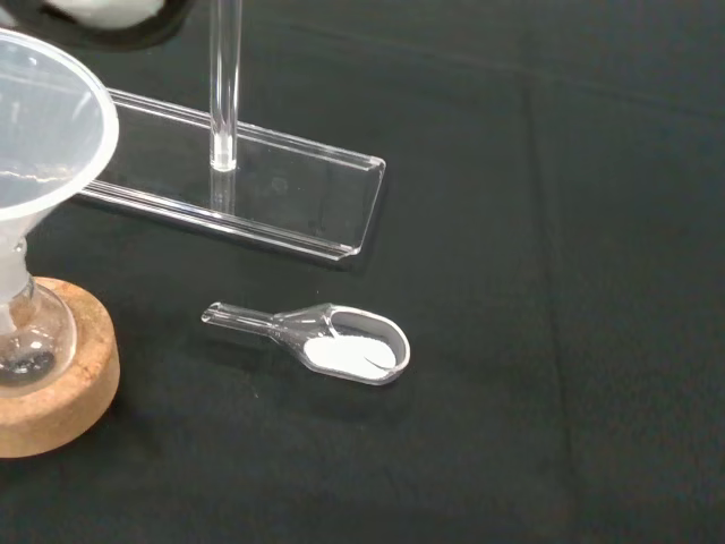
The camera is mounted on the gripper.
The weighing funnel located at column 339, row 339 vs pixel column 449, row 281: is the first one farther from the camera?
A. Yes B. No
B.
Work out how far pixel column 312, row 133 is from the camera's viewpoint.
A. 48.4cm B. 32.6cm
A.
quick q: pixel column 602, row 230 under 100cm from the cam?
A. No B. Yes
B.
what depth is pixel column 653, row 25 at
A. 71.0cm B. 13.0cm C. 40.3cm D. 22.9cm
A.
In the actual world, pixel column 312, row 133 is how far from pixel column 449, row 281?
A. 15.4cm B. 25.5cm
A.
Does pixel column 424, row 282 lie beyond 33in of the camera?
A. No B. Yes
A.
